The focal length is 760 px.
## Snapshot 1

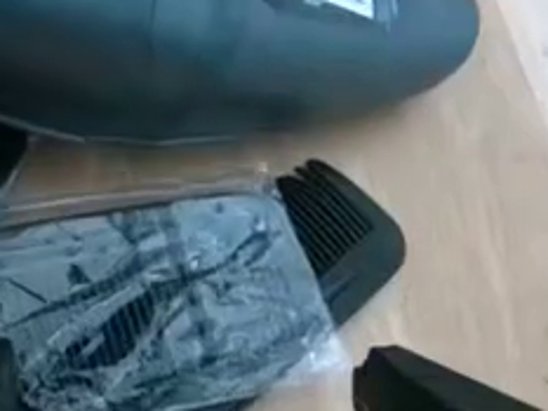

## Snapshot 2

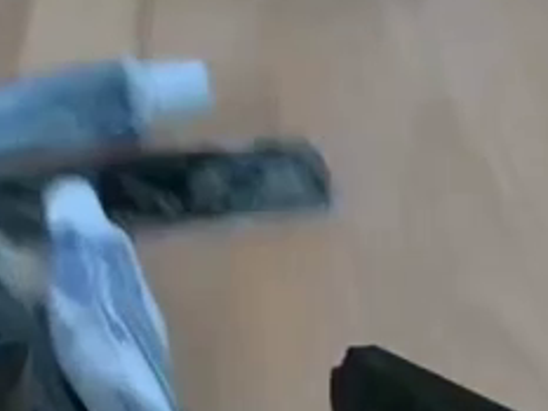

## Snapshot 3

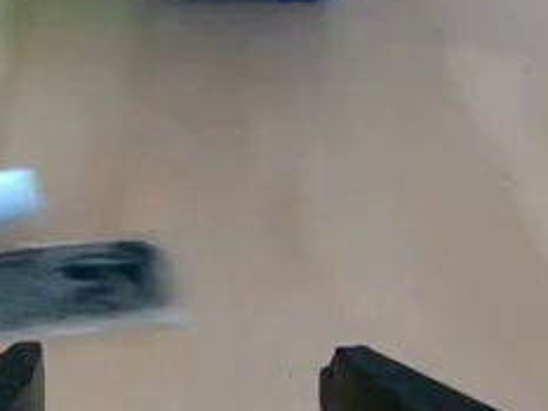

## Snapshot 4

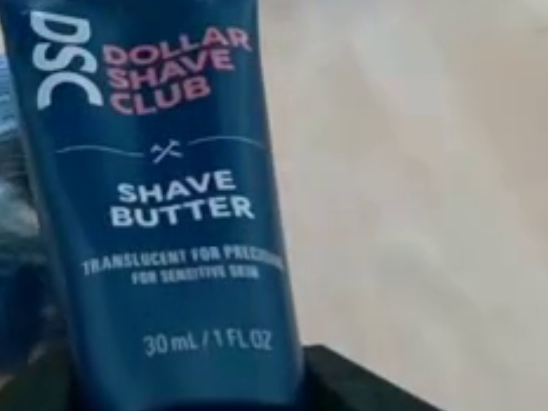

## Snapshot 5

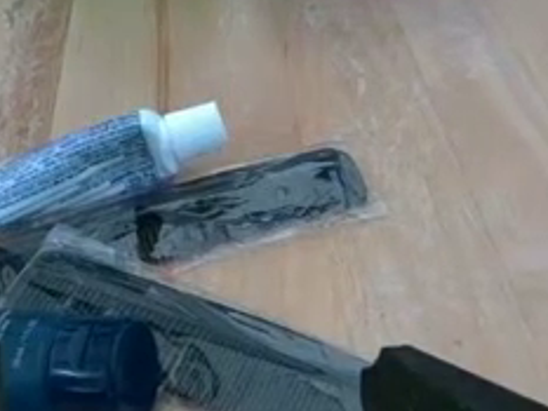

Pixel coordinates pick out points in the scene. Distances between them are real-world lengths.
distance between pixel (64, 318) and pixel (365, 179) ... 0.111 metres.
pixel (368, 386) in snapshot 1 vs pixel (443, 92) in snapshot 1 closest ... Pixel (368, 386) in snapshot 1.
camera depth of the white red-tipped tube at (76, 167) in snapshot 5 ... 0.244 metres.
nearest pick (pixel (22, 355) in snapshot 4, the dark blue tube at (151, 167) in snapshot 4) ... The dark blue tube at (151, 167) in snapshot 4.
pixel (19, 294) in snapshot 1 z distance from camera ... 0.112 metres.
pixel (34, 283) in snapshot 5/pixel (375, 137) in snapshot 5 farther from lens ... Pixel (375, 137) in snapshot 5.
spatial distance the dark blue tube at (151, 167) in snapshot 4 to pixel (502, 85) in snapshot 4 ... 0.221 metres.
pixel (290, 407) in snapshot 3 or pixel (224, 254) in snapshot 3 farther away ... Pixel (224, 254) in snapshot 3.
